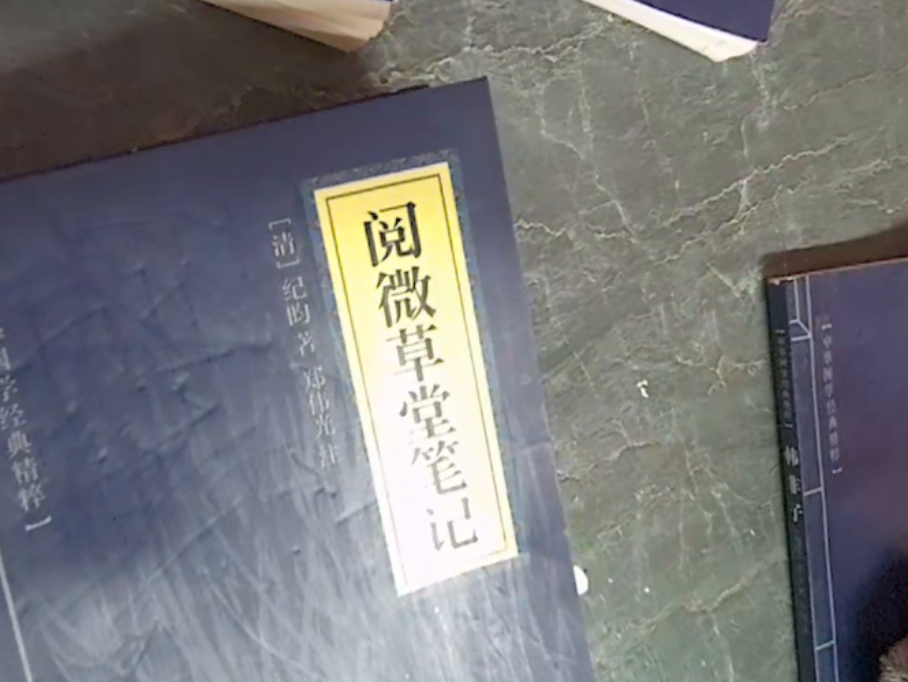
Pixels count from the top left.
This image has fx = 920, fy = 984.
Prompt: Counting pixel columns from the left edge, does the book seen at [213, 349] come before the middle column?
Response: yes

Prompt: Imagine arms parked at each side of the frame. Which arm, right or left, would need to stretch less to reach the book?
Response: left

